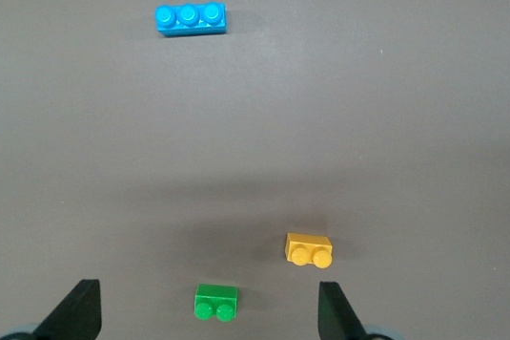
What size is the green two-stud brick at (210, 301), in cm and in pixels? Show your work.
Actual size ~ 6.3 cm
Endpoints: (194, 300), (236, 304)
Size in the image = sqrt((236 - 194)**2 + (304 - 300)**2) = 42 px
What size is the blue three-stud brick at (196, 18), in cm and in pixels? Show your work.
Actual size ~ 9.1 cm
Endpoints: (156, 21), (225, 17)
Size in the image = sqrt((225 - 156)**2 + (21 - 17)**2) = 69 px
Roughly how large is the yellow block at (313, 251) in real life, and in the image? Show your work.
Actual size ~ 6.6 cm
Endpoints: (285, 248), (331, 253)
Size in the image = sqrt((331 - 285)**2 + (253 - 248)**2) = 46 px
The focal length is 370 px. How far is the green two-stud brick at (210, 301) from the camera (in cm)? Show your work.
Distance from the camera = focal length * actual size / size in the image = 370 * 6.3 / 42 = 55.5 cm
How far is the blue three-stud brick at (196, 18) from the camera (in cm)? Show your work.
Distance from the camera = focal length * actual size / size in the image = 370 * 9.1 / 69 = 48.8 cm
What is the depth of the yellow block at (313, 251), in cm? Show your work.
Distance from the camera = focal length * actual size / size in the image = 370 * 6.6 / 46 = 53.1 cm
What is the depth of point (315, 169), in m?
0.556
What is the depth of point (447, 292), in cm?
57.7
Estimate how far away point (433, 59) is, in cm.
53.1
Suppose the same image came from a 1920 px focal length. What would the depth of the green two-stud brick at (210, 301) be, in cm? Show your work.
Distance from the camera = focal length * actual size / size in the image = 1920 * 6.3 / 42 = 288.0 cm
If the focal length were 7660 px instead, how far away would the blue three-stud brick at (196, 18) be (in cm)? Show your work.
Distance from the camera = focal length * actual size / size in the image = 7660 * 9.1 / 69 = 1010.2 cm
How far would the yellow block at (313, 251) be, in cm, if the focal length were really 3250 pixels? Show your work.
Distance from the camera = focal length * actual size / size in the image = 3250 * 6.6 / 46 = 466.3 cm
